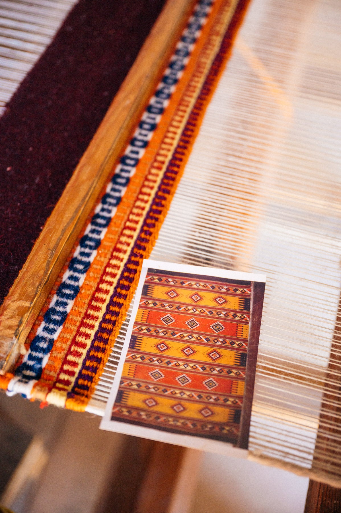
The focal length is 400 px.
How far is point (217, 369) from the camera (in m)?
0.333
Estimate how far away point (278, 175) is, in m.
0.409
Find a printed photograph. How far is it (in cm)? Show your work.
Location: (190, 353)
Edges: (175, 433), (207, 268)
Span in the image = √((207 - 175)² + (433 - 268)²) = 168 px
Real span ≈ 14.2 cm
Depth = focal length · real span / span in the image = 400 · 14.2 / 168 = 33.8 cm
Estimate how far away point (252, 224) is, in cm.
38.6
